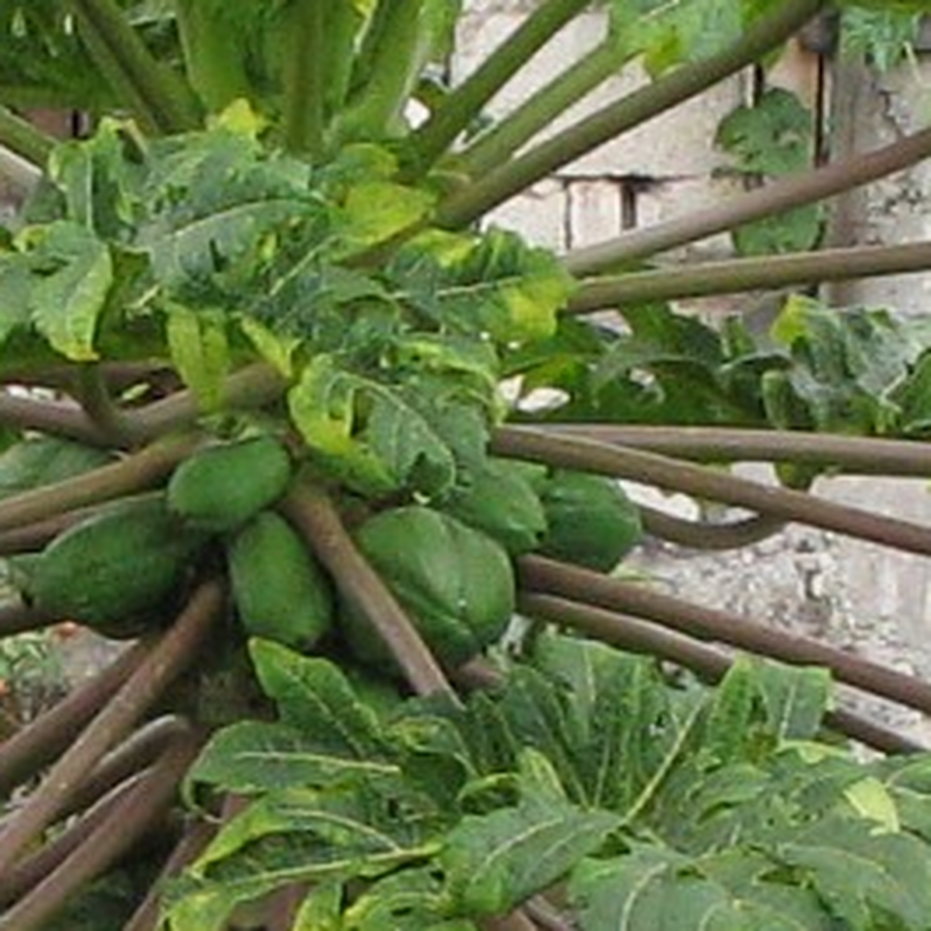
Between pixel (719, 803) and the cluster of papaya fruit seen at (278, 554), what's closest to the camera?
Pixel (719, 803) is closer.
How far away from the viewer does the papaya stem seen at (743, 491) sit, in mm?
I'd say 3760 mm.
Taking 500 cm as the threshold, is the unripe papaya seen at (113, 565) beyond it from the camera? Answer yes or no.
No.
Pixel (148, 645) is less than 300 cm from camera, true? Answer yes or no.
No.
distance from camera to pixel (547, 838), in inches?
Pixel (547, 838) sits about 121.6 in away.
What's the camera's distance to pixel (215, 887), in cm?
It's about 327.0 cm away.
